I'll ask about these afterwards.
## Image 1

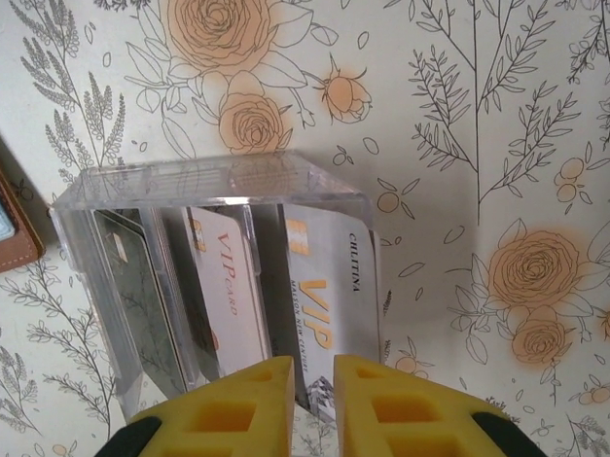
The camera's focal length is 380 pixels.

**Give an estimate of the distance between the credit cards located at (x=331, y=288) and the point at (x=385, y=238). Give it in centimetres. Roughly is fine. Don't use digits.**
Six centimetres.

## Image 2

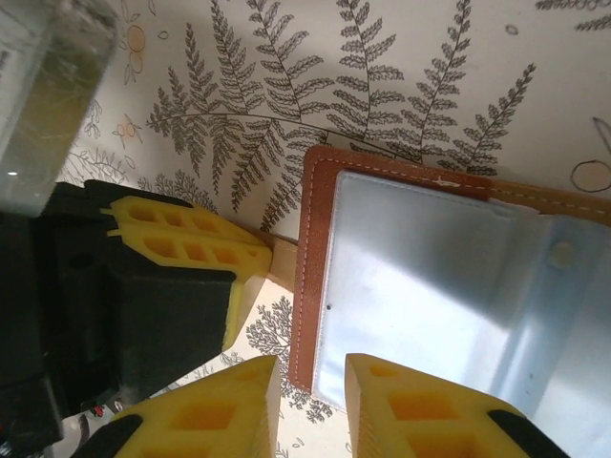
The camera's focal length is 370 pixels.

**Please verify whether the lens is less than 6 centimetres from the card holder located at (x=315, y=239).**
No.

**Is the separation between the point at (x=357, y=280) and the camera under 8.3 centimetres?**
No.

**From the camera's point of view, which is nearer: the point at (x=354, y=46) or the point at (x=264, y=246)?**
The point at (x=354, y=46).

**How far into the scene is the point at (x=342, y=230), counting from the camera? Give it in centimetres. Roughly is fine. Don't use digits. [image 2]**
Thirteen centimetres.

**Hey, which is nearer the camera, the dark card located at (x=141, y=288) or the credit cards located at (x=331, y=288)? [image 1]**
The credit cards.

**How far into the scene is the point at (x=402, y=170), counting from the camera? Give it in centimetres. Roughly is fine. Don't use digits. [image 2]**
Eleven centimetres.

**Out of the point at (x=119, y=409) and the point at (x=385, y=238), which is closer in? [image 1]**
The point at (x=385, y=238).

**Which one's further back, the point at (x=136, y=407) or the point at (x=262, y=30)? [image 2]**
The point at (x=262, y=30).

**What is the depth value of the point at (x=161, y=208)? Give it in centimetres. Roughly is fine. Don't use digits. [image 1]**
Thirteen centimetres.

